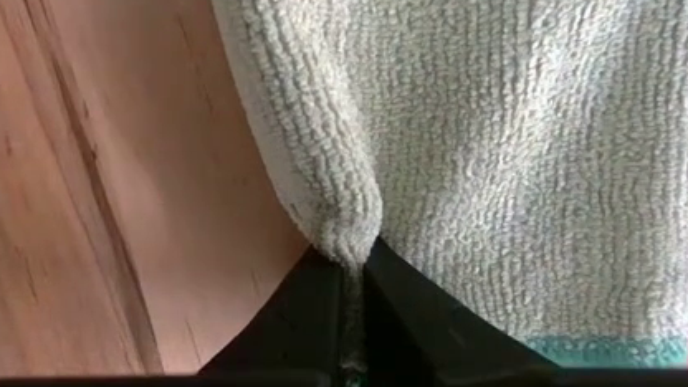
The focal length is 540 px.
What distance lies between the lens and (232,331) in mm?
103

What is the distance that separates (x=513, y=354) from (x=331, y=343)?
0.021m

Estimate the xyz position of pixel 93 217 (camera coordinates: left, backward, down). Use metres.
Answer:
(0.042, -0.087, 0.004)

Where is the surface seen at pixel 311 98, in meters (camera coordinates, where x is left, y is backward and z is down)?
(0.006, -0.092, -0.016)

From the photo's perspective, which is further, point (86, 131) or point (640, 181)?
point (640, 181)

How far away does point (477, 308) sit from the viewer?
0.392 ft

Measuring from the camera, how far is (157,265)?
94 millimetres

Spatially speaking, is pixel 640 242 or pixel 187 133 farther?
pixel 640 242

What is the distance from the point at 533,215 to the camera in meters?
0.117

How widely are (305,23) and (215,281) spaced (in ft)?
0.161

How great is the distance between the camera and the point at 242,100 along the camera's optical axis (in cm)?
9.0

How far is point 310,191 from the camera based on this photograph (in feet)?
0.318

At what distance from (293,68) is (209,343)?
0.054 m

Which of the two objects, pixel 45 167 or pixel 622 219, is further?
pixel 622 219

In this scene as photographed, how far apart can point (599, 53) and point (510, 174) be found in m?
0.030

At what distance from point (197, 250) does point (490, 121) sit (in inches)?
2.38

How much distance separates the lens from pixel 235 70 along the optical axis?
0.088 meters

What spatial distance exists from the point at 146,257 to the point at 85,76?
0.033 m

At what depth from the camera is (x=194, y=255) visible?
95mm

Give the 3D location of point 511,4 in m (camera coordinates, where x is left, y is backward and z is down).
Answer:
(-0.031, -0.100, -0.035)

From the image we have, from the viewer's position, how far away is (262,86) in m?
0.090
